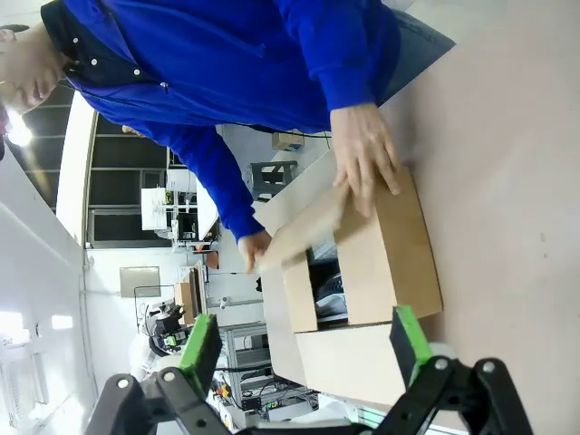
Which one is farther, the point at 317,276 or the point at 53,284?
the point at 53,284

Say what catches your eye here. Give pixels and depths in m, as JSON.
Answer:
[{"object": "box", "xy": [381, 263], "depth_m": 0.448}]

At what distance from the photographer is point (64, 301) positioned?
3.611 meters

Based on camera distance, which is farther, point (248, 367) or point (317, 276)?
point (248, 367)

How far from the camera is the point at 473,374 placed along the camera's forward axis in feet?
0.293

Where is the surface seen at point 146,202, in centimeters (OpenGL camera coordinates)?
(-215.4, 34.6, -455.6)

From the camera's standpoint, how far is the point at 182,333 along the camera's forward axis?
86.1cm

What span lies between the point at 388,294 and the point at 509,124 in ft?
0.952

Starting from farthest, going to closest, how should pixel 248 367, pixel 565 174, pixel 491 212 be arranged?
pixel 248 367
pixel 491 212
pixel 565 174

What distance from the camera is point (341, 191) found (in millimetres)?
496

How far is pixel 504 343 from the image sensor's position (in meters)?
0.361

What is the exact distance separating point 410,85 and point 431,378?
1.781 ft

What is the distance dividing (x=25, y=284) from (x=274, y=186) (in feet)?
8.976

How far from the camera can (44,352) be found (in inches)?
105.76

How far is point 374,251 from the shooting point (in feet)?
1.502

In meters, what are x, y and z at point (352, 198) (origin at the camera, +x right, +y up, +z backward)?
(0.093, 0.042, -0.495)

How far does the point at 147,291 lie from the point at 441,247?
16.938 ft

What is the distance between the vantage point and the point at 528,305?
1.092ft
